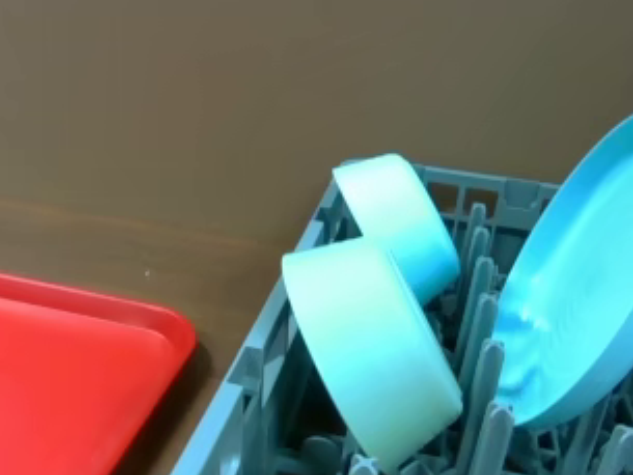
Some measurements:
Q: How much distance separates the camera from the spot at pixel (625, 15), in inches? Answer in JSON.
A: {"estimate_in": 20.6}
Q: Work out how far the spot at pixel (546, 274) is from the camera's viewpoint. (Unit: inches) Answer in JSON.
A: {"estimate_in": 17.4}
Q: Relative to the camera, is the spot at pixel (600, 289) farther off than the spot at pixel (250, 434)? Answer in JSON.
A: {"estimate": true}
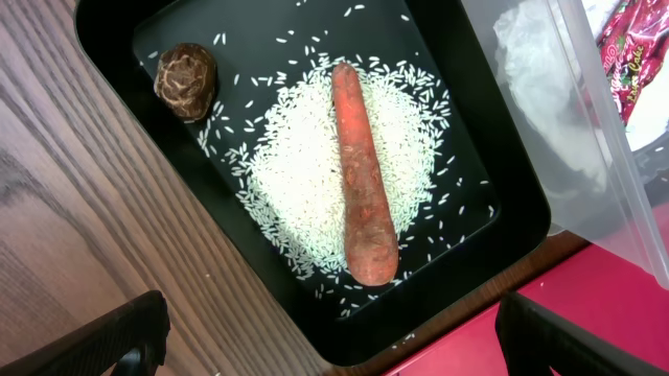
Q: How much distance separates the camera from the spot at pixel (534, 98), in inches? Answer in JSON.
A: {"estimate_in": 7.7}
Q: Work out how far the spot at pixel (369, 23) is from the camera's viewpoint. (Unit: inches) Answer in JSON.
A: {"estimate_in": 8.7}
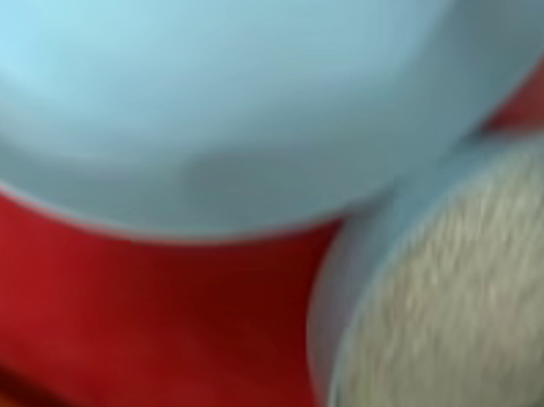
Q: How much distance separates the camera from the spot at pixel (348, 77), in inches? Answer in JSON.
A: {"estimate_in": 8.7}
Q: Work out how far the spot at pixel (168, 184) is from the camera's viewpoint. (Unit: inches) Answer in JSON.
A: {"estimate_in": 8.3}
